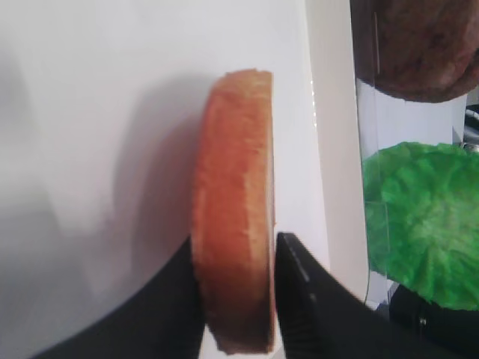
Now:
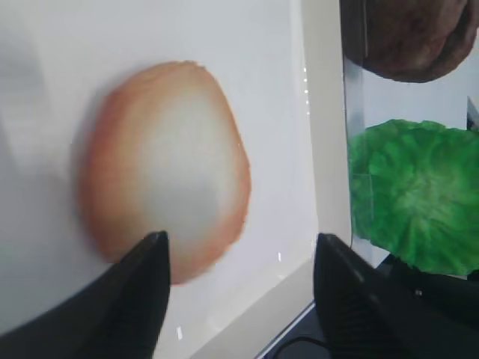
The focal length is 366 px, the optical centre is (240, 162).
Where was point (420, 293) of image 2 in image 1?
[424, 322]
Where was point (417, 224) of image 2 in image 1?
[435, 255]
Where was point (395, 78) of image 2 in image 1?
[407, 97]
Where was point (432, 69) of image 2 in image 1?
[452, 87]
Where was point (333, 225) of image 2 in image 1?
[347, 261]
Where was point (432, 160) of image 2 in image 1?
[452, 186]
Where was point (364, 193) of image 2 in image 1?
[379, 223]
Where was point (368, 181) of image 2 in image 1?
[383, 210]
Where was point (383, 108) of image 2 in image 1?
[386, 128]
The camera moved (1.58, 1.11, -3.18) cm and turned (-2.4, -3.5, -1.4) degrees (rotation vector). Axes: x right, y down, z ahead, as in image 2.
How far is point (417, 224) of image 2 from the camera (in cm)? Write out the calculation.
Same point in image 1: (435, 255)
Lens distortion: small
Corrected for the turn = (435, 255) rotated by (2.4, 3.5, 1.4) degrees = (460, 247)
Disparity in x = 460 - 417 = 43 px
Pixels from centre = 460 - 240 = 220 px
Depth = (focal length * move right - pixels from centre * move ahead) / disparity = (366 * 1.58 - 220 * (-3.18)) / 43 = (578.28 - (-699.6)) / 43 = 1277.88 / 43 = 29.7 cm
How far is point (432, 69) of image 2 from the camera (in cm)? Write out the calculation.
Same point in image 1: (452, 87)
Lens distortion: small
Corrected for the turn = (452, 87) rotated by (2.4, 3.5, 1.4) degrees = (487, 73)
Disparity in x = 487 - 432 = 55 px
Pixels from centre = 487 - 240 = 247 px
Depth = (focal length * move right - pixels from centre * move ahead) / disparity = (366 * 1.58 - 247 * (-3.18)) / 55 = (578.28 - (-785.46)) / 55 = 1363.74 / 55 = 24.8 cm
